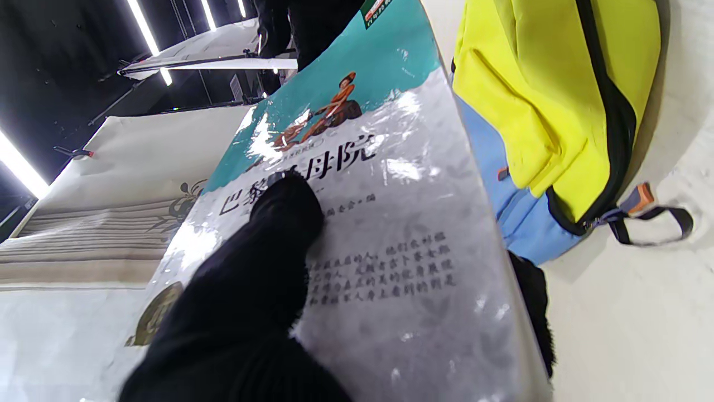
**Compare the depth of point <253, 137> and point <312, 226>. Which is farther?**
point <253, 137>

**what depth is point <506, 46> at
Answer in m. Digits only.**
0.362

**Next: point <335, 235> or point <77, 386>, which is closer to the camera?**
point <335, 235>

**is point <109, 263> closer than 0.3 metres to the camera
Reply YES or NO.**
NO.

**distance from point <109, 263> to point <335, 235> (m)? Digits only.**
0.826

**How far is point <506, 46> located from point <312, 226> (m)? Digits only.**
0.389

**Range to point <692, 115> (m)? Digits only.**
0.205

